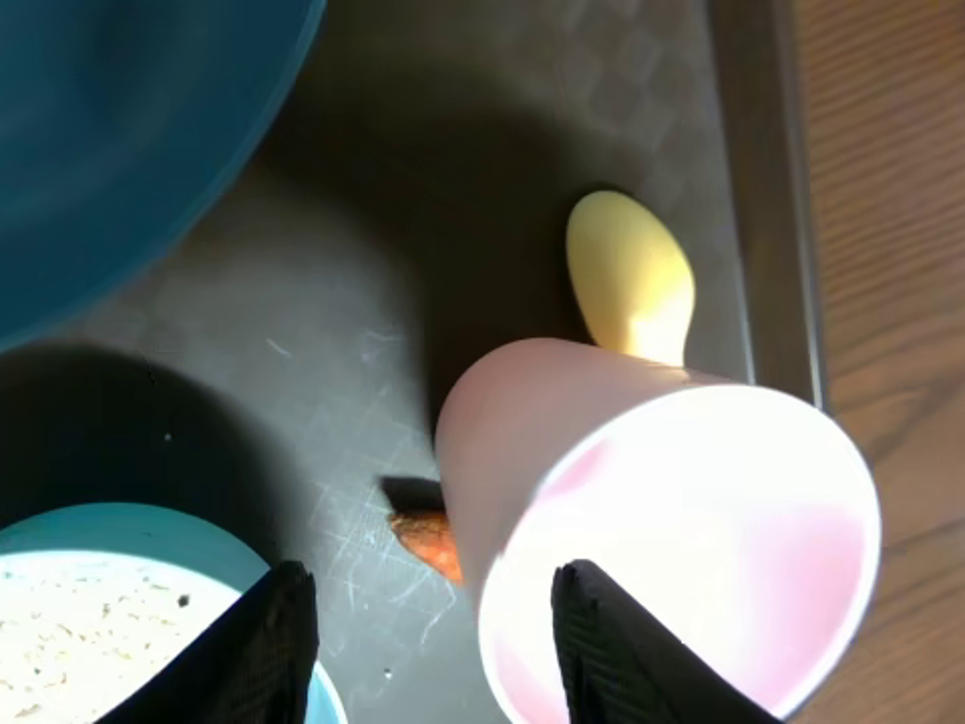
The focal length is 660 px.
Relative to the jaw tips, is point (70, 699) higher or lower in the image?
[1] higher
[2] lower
[2]
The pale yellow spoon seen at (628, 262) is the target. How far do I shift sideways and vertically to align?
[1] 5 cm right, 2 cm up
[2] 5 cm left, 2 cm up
[1]
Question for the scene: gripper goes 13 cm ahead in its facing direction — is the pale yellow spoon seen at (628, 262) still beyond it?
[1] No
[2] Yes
[1]
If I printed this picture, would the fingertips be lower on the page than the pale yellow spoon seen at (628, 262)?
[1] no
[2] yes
[2]
